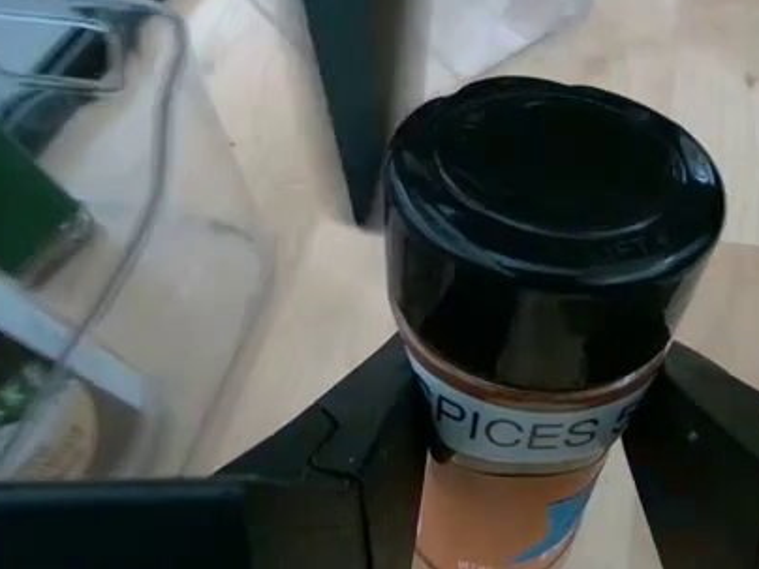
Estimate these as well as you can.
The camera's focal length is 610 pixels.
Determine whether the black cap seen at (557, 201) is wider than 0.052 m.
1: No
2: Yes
1
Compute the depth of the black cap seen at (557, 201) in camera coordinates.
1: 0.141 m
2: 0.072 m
2
